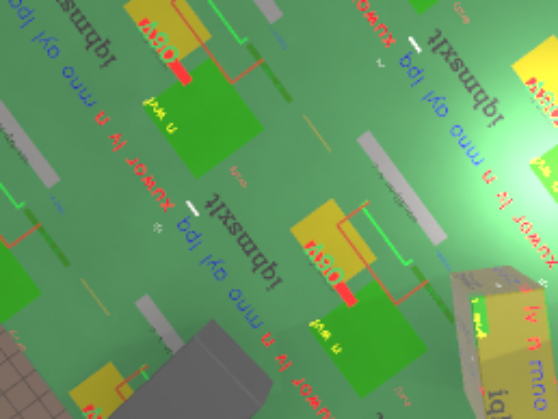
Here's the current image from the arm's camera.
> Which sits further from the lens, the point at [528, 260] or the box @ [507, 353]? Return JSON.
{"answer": "point at [528, 260]"}
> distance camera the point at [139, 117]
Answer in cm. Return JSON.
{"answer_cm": 45.2}
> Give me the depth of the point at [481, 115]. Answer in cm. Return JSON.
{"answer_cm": 43.0}
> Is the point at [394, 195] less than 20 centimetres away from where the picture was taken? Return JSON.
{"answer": false}
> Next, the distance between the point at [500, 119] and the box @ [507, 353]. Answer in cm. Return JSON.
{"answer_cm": 14.5}
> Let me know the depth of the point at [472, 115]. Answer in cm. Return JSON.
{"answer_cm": 43.0}
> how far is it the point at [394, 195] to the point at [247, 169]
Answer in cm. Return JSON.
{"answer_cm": 8.5}
